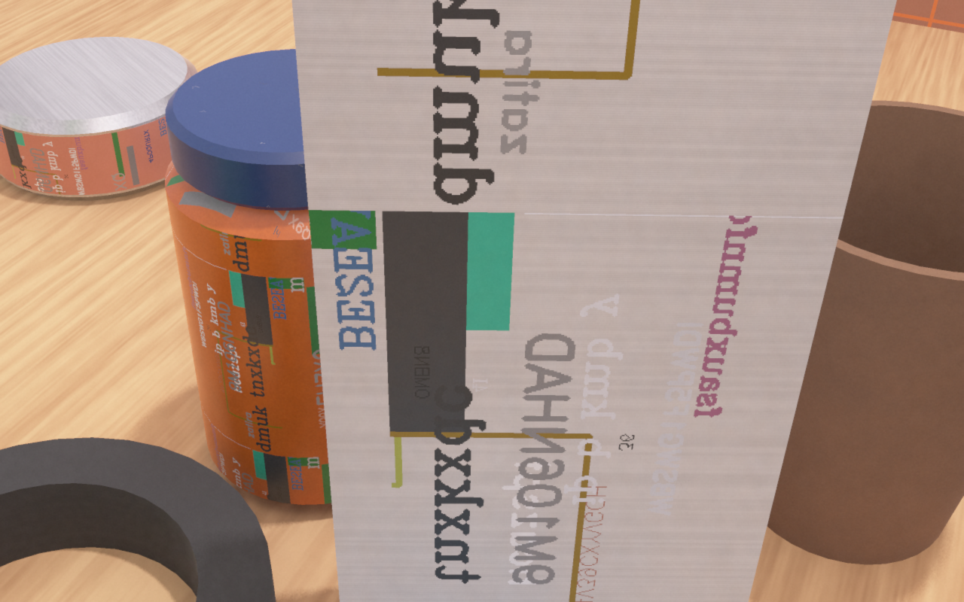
**Depth check: which is nearer the camera, point x=113, y=12 or the can at x=88, y=117?**
The can at x=88, y=117

**I need to know: is point x=668, y=5 over 7.2 centimetres from the camera? Return a boolean.**
True

**Looking at this photo, would you say the cup at x=886, y=354 is nearer to the camera than point x=743, y=454? Return a boolean.**
False

**I need to know if point x=393, y=268 is closer than 10 centimetres to the camera. Return a boolean.**
False

